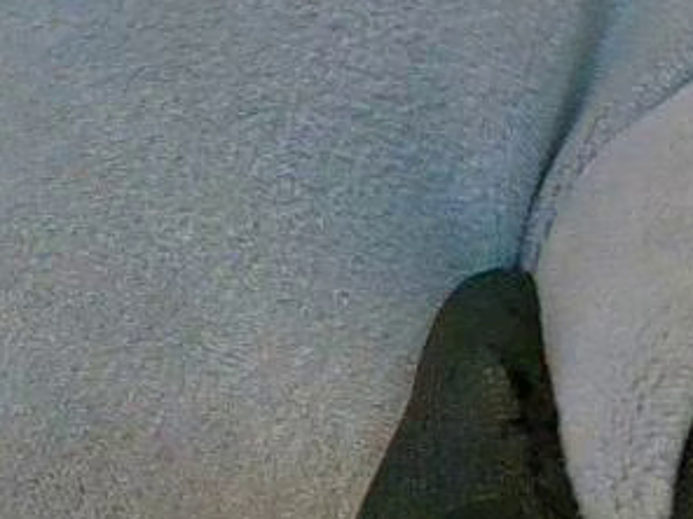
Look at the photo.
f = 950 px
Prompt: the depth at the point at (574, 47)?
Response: ~95 millimeters

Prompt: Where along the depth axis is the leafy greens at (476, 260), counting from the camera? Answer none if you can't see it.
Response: none

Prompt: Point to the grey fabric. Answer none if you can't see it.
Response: (689, 279)

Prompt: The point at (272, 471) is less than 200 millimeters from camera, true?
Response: yes

